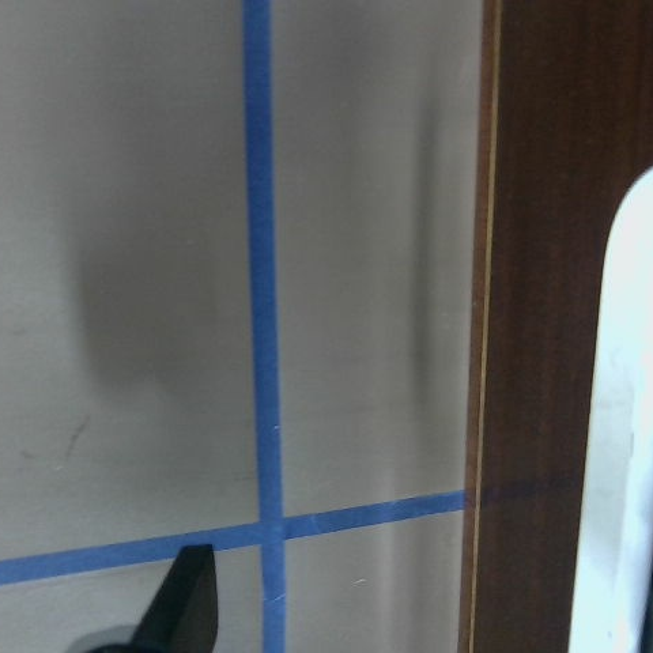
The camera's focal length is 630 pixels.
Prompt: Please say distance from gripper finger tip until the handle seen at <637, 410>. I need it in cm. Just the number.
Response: 7.0

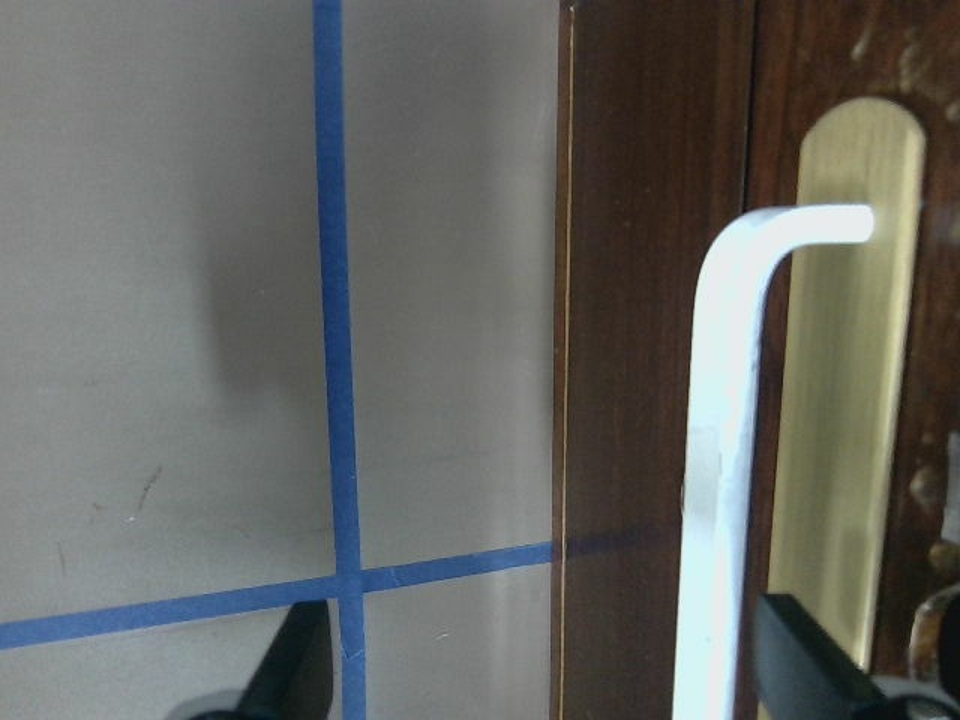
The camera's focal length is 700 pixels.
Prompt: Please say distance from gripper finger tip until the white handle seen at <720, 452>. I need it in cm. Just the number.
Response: 5.7

